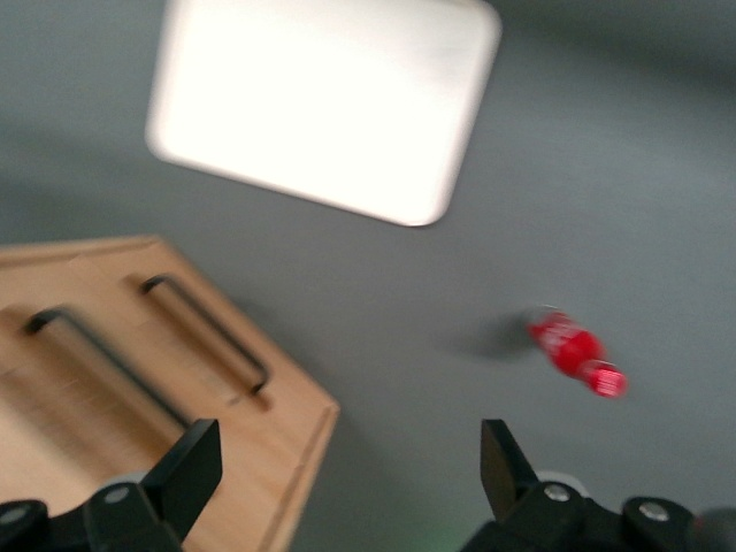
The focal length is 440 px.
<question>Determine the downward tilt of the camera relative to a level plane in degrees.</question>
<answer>79</answer>
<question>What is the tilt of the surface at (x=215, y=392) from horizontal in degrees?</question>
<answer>90</answer>
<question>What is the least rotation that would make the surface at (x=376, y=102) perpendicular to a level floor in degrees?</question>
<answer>90</answer>
